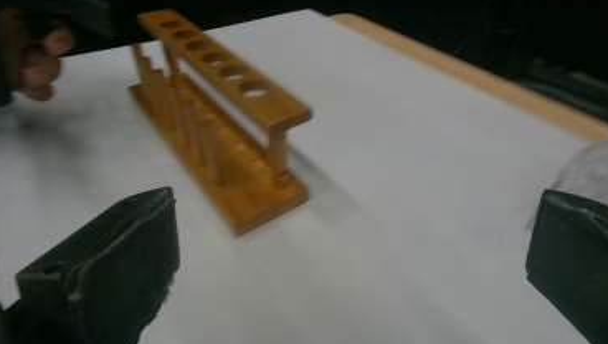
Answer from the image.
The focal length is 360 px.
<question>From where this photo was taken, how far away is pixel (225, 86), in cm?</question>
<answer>Roughly 25.8 centimeters</answer>
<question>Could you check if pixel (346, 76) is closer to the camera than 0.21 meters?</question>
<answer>No</answer>
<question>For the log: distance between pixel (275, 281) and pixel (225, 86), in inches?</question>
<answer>Roughly 5.5 inches</answer>
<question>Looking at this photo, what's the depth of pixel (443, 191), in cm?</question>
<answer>Roughly 30.4 centimeters</answer>
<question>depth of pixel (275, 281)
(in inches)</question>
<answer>Roughly 9.3 inches</answer>
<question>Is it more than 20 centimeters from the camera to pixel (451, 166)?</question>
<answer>Yes</answer>
